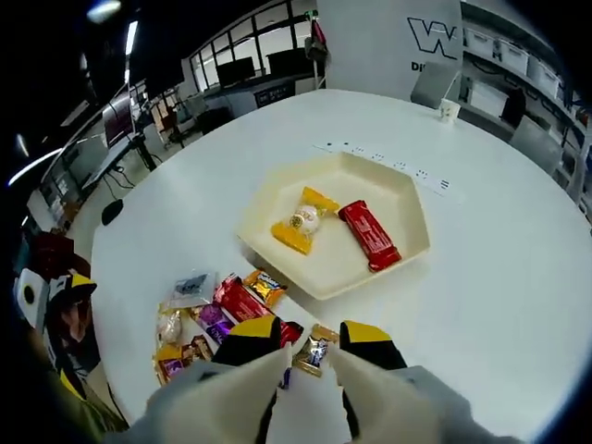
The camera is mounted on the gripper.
estimated depth of pixel [450, 207] - 22 centimeters.
estimated depth of pixel [446, 283] - 16 centimeters.
estimated depth of pixel [431, 317] - 14 centimeters.
estimated depth of pixel [192, 347] - 14 centimeters.
estimated depth of pixel [333, 174] - 28 centimeters.
estimated depth of pixel [349, 78] - 182 centimeters.
camera depth of pixel [281, 231] - 21 centimeters.
